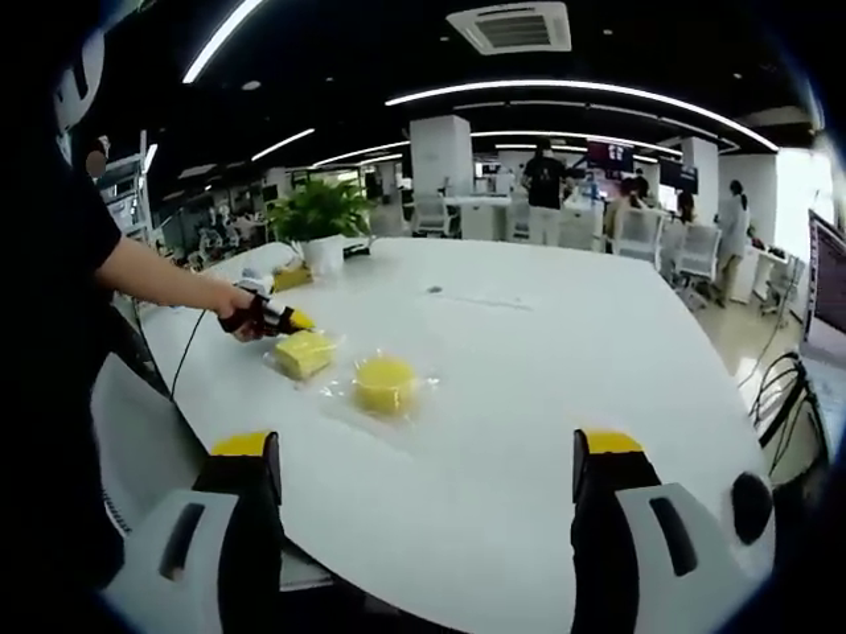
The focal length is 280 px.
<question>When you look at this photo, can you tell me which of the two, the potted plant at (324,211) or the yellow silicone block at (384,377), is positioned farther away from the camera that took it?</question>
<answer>potted plant</answer>
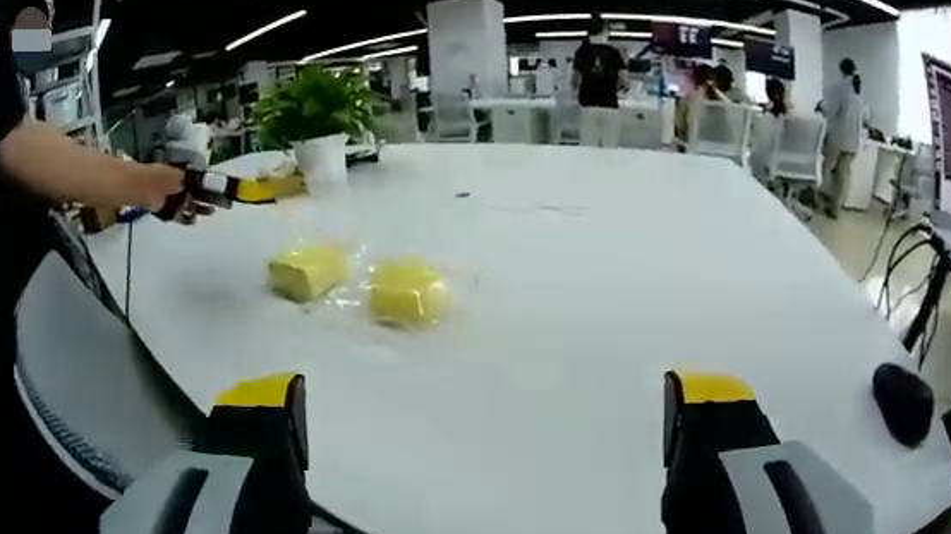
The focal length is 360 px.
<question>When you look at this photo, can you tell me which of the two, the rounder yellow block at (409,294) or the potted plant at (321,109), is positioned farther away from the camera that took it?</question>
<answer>potted plant</answer>
